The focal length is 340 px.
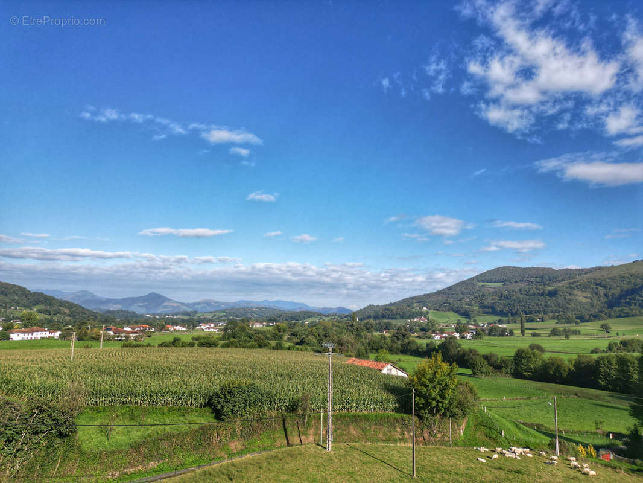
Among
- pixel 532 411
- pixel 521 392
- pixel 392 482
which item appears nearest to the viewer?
pixel 392 482

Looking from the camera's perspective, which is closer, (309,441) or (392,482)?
(392,482)

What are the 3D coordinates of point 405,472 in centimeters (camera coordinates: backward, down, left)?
(-2742, 1858, -673)

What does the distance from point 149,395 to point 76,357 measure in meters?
35.9

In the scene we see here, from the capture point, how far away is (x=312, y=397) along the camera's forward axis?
40969 millimetres

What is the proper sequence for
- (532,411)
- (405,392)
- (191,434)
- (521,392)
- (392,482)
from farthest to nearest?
(521,392)
(532,411)
(405,392)
(191,434)
(392,482)

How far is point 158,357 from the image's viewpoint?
214ft

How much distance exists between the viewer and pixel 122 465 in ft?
87.1

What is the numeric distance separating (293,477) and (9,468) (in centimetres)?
1922

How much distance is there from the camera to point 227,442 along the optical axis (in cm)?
3216

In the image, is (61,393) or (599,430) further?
(599,430)

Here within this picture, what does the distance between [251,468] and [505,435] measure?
114 feet

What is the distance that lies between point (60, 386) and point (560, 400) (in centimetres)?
7875

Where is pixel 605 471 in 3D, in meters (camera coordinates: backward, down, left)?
(-32.69, 22.09, -27.24)

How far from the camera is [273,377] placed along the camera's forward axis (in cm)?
5091

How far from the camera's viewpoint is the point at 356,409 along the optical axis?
41031 millimetres

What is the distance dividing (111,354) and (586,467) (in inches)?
3029

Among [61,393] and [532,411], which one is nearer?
[61,393]

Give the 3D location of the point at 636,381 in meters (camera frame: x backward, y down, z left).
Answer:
(-62.84, 25.77, -58.06)

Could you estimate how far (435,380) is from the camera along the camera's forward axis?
42.6m

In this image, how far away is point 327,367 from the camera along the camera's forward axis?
211 feet

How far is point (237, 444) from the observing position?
32.5 m

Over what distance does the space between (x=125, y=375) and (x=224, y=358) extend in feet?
88.8
